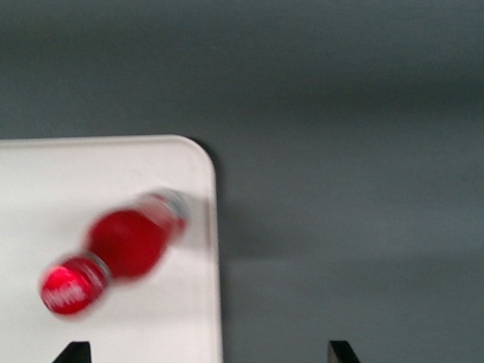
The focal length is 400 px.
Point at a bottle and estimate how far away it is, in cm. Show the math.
Position in the image: (127, 241)
Opposite edges: (96, 221), (129, 279)
Apparent span = √((129 − 96)² + (279 − 221)²) = 67 px
Actual span ≈ 4.2 cm
Depth = focal length × actual span / apparent span = 400 × 4.2 / 67 = 25.1 cm
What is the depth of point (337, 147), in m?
0.35
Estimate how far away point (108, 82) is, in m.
0.35
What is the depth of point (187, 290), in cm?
37.6
